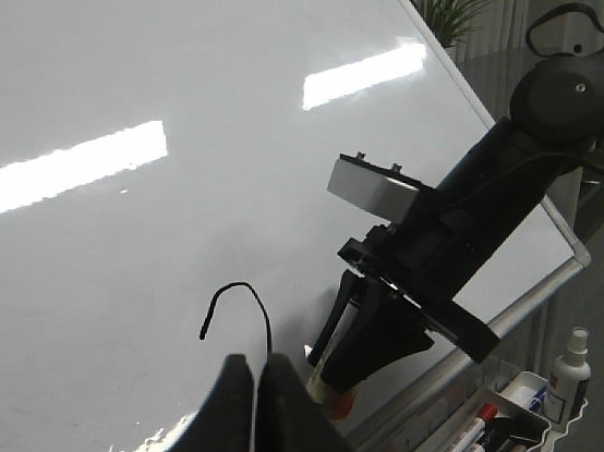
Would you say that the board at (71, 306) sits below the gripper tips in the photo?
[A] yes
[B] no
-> B
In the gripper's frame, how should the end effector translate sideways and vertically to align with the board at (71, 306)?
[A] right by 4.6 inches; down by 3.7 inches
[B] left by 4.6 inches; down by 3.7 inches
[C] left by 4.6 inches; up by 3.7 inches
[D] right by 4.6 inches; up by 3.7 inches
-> B
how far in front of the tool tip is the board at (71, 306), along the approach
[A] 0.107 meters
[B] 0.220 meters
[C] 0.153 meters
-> B
